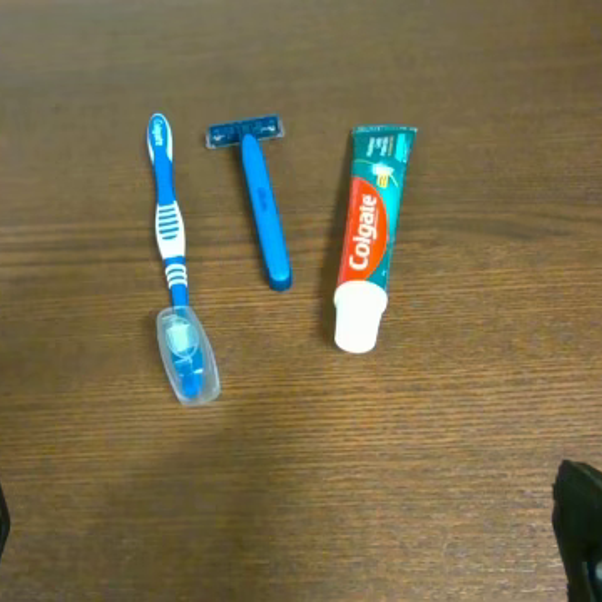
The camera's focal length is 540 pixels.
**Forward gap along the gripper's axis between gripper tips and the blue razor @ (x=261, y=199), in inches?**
7.3 inches

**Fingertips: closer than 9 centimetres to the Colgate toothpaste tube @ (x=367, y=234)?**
No

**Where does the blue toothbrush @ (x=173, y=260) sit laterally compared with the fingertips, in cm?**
Left 4.3 centimetres

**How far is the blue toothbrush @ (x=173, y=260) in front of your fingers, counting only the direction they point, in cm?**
16.3 centimetres

